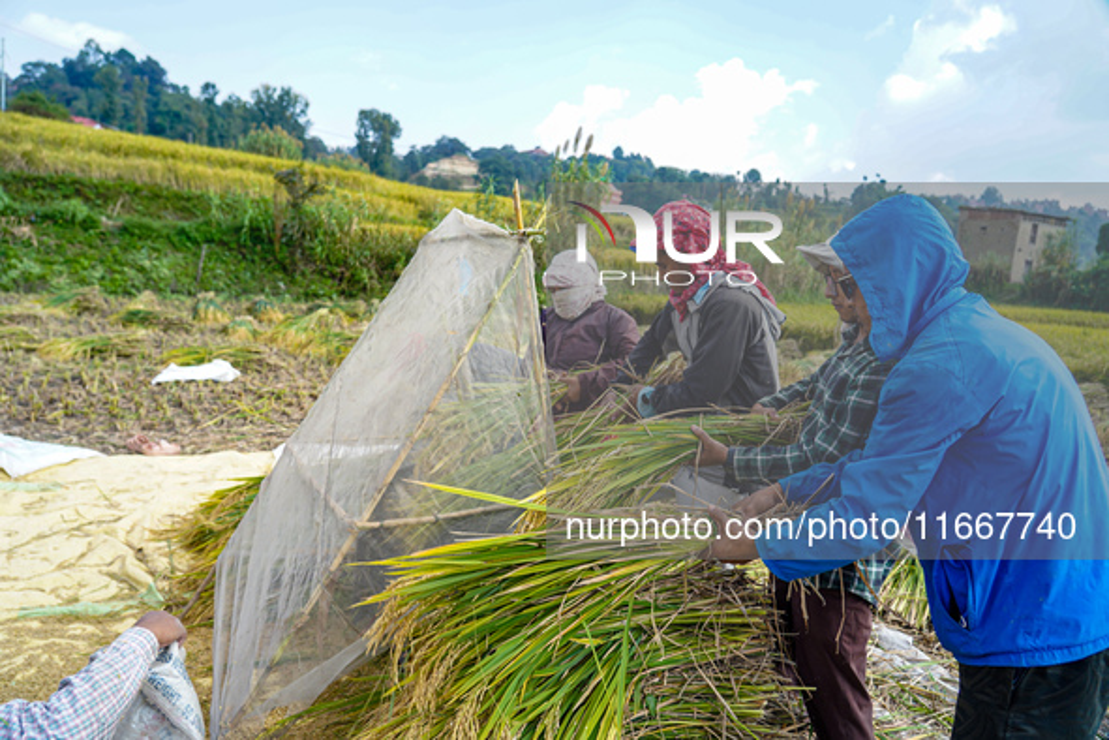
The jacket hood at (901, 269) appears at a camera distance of 1.77 m.
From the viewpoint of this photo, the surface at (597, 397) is 2.45 m away.
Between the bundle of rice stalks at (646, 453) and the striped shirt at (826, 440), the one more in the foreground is the striped shirt.
